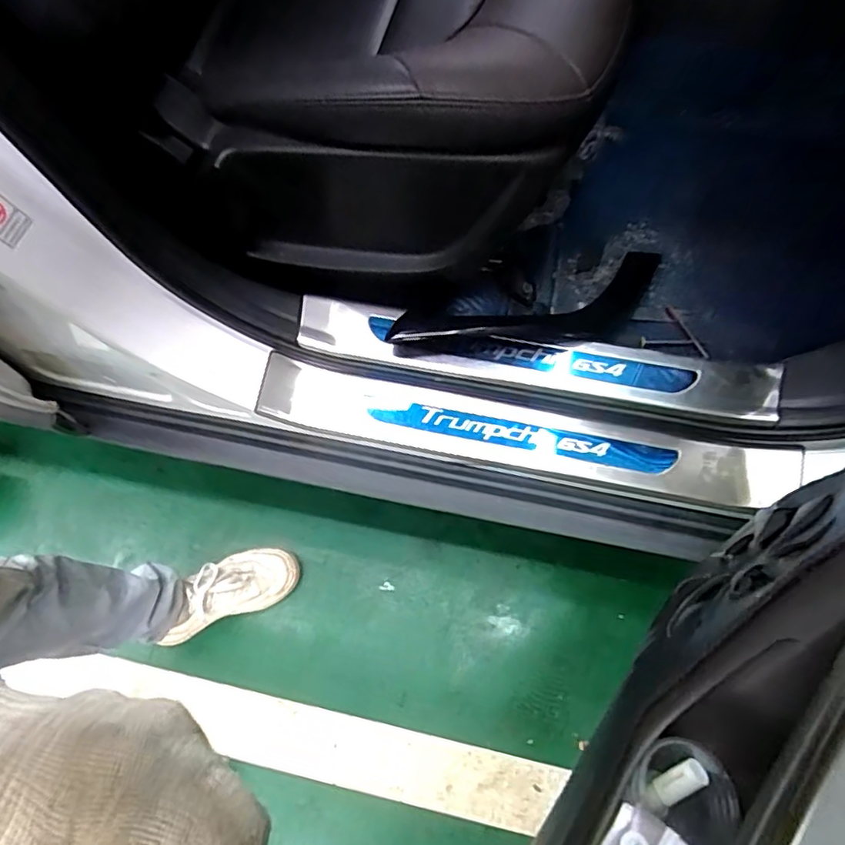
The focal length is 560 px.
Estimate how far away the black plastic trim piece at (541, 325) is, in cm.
68.7
